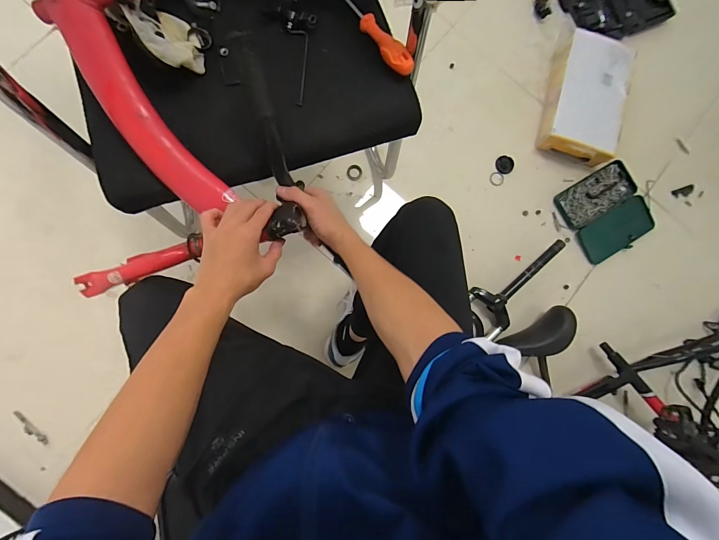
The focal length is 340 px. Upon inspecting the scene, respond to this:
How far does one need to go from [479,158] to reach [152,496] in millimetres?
1033

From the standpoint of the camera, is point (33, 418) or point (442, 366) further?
point (33, 418)

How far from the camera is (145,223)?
2.998ft

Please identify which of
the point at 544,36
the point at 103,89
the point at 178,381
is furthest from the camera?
the point at 544,36

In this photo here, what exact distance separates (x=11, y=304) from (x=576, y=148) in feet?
5.18

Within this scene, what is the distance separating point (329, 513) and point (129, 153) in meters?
0.50

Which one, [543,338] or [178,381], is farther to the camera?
[543,338]

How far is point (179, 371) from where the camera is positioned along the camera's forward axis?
1.043 ft

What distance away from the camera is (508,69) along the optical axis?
106.0 cm

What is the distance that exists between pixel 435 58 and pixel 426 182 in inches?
14.20

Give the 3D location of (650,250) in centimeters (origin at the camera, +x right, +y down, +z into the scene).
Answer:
(101.1, -6.8, 117.8)

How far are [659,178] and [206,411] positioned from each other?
4.453ft

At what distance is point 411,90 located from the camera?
20.60 inches

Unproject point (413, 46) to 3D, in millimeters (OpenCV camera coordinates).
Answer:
(78, -325, 493)

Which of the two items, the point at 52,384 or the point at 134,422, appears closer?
the point at 134,422

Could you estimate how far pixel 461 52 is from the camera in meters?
1.03

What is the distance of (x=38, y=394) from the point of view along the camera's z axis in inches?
33.92

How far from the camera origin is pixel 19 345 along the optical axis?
0.87 metres

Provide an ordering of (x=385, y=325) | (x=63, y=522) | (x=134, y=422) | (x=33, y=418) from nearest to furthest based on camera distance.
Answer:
(x=63, y=522)
(x=134, y=422)
(x=385, y=325)
(x=33, y=418)

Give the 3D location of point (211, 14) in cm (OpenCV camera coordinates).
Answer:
(-22.1, -38.2, 50.7)

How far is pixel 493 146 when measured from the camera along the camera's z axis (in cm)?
99.2

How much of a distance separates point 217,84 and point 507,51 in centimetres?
96.0

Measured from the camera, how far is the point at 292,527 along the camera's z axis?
10.92 inches
